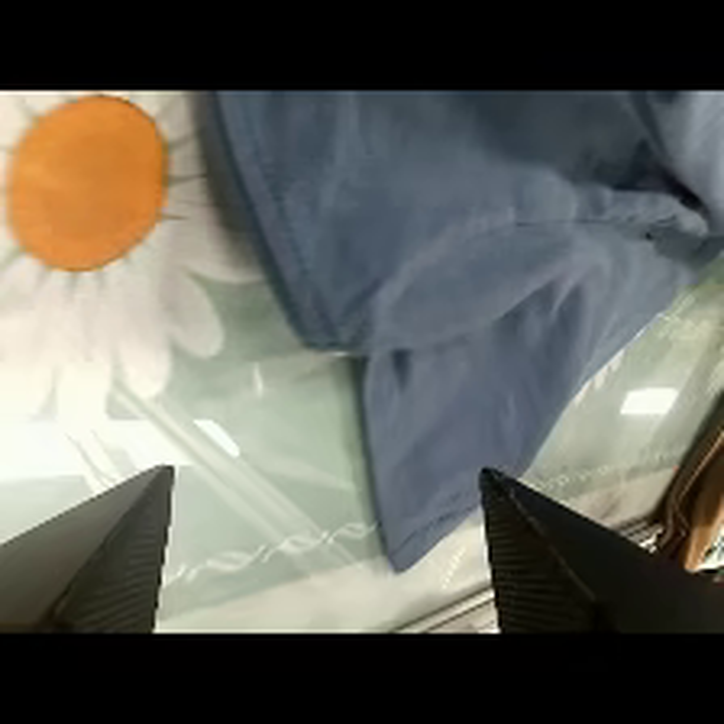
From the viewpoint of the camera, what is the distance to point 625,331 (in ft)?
1.390

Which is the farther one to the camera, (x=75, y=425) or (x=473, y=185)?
(x=473, y=185)

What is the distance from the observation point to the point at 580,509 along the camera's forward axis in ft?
1.768

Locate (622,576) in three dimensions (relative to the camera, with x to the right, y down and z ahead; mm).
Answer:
(31, 22, 83)

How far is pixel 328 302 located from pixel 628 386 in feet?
1.029

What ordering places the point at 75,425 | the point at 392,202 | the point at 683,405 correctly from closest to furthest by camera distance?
the point at 75,425 → the point at 392,202 → the point at 683,405

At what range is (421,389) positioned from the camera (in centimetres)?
31.3

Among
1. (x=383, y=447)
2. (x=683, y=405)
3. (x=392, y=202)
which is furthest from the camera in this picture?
(x=683, y=405)

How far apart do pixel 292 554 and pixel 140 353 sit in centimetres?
12.6

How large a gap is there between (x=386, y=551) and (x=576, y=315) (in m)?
0.141

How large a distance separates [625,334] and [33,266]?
13.40 inches

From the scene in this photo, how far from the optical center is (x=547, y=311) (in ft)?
1.167

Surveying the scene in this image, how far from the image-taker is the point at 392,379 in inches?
11.59

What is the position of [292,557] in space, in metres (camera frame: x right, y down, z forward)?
(-0.017, 0.071, 0.300)

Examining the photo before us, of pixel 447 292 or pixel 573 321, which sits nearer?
pixel 447 292

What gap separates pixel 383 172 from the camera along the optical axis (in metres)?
0.240

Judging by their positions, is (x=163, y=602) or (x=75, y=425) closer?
(x=75, y=425)

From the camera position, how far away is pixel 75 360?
7.45 inches

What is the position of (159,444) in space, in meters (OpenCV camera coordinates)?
(-0.051, 0.020, 0.222)

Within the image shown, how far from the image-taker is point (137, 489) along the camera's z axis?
107mm

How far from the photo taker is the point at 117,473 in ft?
0.706

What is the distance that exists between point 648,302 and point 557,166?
0.509ft

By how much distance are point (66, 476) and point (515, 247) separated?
0.194 m
